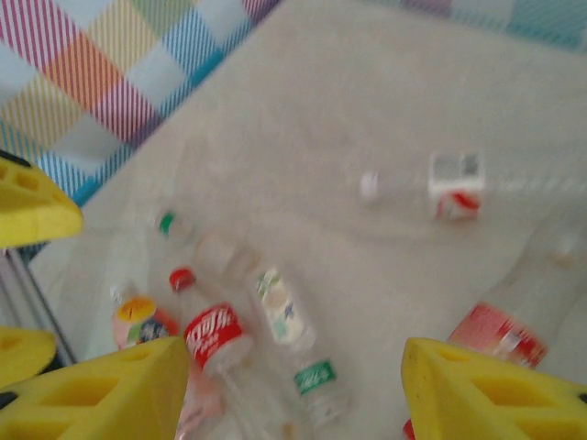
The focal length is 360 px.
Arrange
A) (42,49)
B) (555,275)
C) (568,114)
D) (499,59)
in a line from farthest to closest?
(42,49), (499,59), (568,114), (555,275)

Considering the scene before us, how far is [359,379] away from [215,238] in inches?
9.72

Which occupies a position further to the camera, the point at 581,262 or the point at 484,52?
the point at 484,52

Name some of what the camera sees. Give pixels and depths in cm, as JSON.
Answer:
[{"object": "cola bottle", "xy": [211, 335], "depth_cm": 36.5}]

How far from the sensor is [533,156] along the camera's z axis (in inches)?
15.53

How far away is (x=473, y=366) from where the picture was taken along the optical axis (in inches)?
2.87

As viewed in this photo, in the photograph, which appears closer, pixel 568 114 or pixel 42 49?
pixel 568 114

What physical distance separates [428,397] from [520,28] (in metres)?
0.578

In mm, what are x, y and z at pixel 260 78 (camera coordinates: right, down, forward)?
(-49, -239, 599)

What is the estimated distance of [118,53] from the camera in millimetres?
584

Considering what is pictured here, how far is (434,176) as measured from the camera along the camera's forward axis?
357mm

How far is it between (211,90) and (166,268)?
0.324 metres

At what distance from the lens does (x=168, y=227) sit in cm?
46.3

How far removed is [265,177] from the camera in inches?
19.94

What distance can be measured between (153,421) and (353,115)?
18.95 inches

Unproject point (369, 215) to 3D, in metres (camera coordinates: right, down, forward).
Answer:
(0.095, -0.007, 0.430)

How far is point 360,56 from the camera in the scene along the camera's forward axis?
0.544m

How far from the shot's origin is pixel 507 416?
0.056 meters
